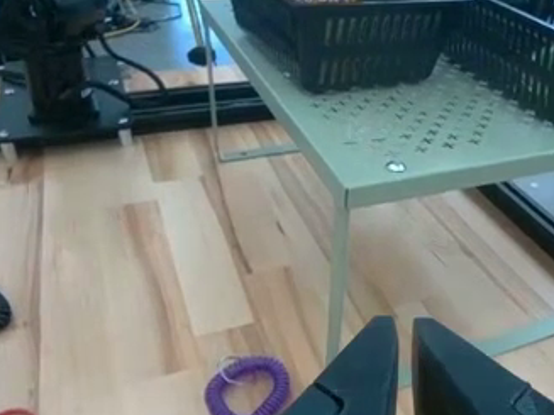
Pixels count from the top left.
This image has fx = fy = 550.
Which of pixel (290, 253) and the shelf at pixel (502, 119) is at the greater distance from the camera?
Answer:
pixel (290, 253)
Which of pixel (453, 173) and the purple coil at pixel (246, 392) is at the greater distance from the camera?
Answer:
purple coil at pixel (246, 392)
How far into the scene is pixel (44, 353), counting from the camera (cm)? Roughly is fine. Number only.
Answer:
36
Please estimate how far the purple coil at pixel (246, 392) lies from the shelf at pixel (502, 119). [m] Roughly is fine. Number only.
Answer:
0.22
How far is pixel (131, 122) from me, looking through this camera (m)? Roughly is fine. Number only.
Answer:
0.60
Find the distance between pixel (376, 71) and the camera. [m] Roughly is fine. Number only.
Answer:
0.32
